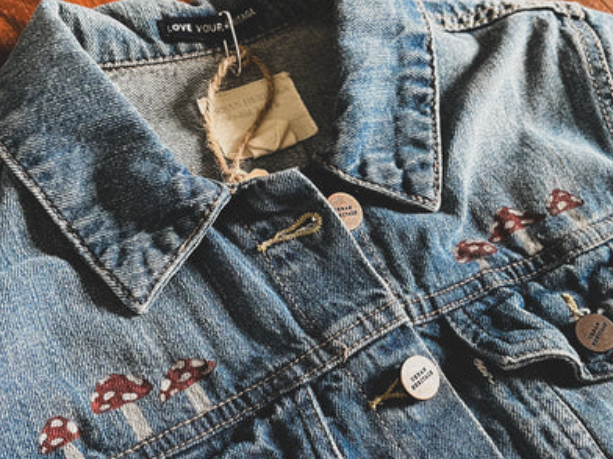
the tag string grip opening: 2.5 centimeters
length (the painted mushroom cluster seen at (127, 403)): 6.9 centimeters
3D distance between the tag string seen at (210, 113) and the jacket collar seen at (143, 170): 7.1 centimeters
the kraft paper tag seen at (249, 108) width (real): 4.4 centimeters
